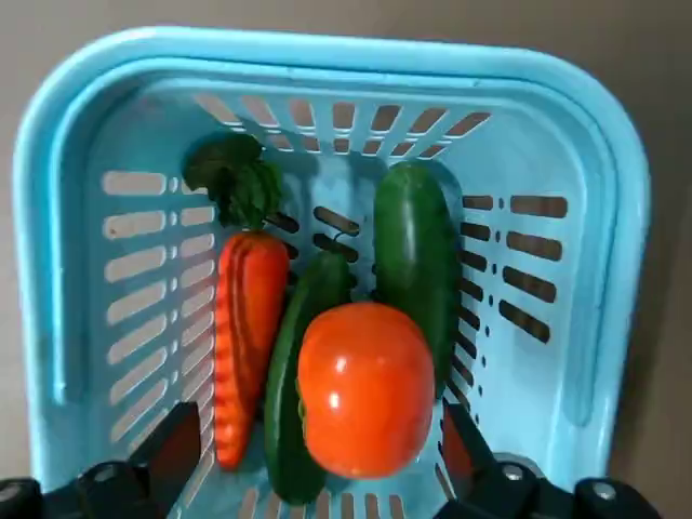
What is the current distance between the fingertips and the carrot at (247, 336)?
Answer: Looks like 0.110 meters.
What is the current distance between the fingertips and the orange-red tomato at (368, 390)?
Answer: Looks like 0.039 meters.
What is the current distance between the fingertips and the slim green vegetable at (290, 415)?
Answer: Looks like 0.113 meters.
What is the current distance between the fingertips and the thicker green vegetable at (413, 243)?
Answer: Looks like 0.121 meters.
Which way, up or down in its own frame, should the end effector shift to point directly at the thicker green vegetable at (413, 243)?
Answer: Shift up.
